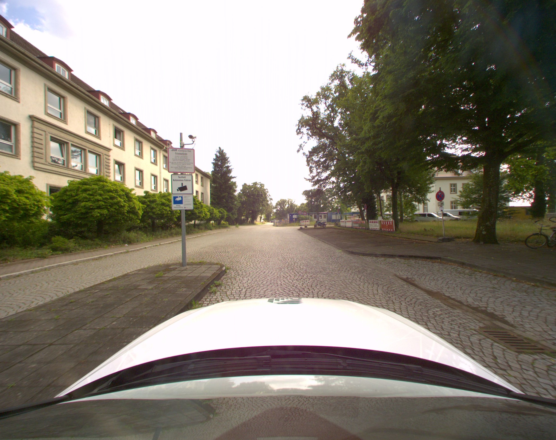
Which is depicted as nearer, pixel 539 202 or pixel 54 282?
pixel 54 282

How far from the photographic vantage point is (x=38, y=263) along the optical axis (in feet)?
28.5

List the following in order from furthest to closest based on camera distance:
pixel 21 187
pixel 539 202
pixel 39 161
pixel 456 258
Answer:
pixel 539 202 > pixel 39 161 > pixel 21 187 > pixel 456 258

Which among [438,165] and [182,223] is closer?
[438,165]

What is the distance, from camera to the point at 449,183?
4427 centimetres

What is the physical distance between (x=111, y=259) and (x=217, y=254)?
5192 mm

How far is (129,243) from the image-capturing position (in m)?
15.1

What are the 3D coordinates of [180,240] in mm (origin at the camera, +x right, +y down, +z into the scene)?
(-9330, 1957, 19103)

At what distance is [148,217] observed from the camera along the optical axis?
18322 millimetres

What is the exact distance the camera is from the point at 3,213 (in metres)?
7.71

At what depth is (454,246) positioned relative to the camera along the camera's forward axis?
30.3 feet

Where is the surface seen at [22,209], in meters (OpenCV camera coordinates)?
(-10.34, -0.36, 8.30)

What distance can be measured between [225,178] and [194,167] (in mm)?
44281

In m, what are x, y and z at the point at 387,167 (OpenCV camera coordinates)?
(9.67, -4.56, 18.97)

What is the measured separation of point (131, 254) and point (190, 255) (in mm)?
5102

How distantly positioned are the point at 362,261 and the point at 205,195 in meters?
44.5

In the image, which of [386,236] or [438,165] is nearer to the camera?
[438,165]

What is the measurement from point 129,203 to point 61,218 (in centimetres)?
337

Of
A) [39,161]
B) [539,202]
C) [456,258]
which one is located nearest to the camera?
[456,258]

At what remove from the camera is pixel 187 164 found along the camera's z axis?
20.6 feet

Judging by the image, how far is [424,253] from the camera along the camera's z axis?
8.03 meters

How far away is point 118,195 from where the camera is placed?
13.2 m

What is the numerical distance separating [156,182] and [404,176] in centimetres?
2947
